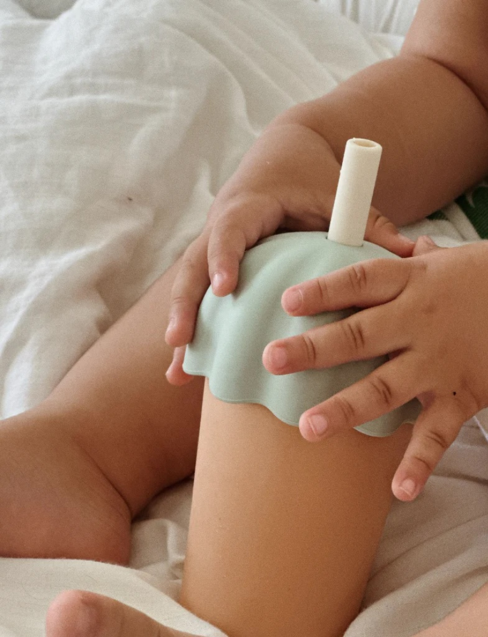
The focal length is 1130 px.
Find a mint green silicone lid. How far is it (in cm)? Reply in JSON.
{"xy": [267, 322], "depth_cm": 43.3}
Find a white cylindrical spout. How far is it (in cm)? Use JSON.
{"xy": [354, 191], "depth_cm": 44.2}
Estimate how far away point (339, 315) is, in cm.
43.0
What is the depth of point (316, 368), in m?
0.42
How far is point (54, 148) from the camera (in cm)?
65.4
